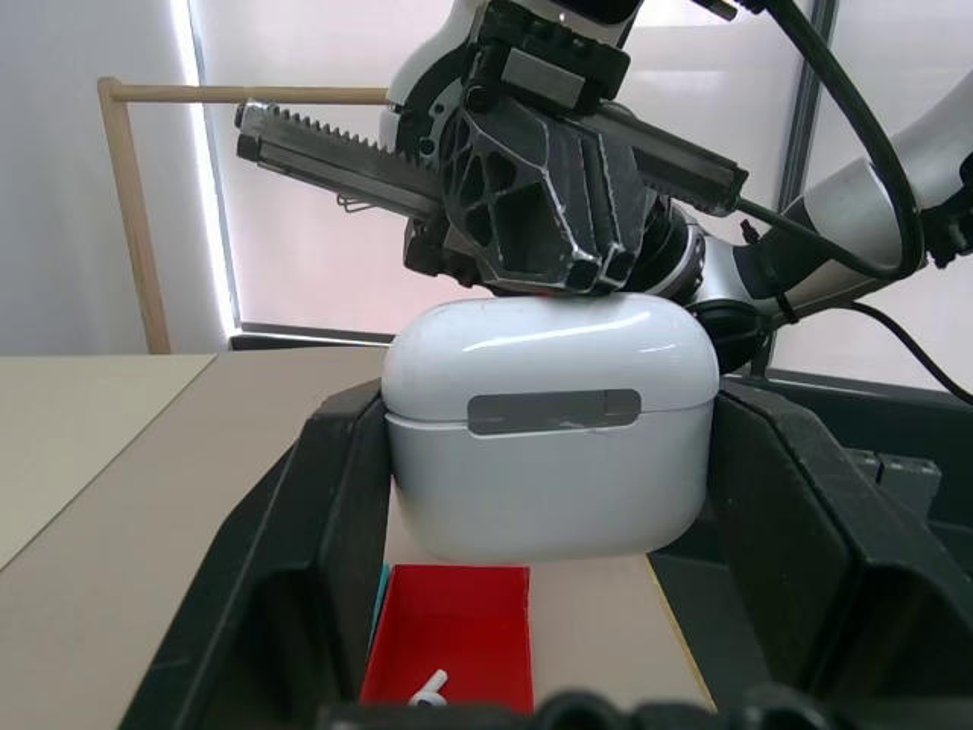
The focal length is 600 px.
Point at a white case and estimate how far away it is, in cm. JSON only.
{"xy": [548, 425], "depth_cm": 8.8}
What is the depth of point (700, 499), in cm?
9.6
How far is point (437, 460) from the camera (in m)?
0.088
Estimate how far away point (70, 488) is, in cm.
44.1
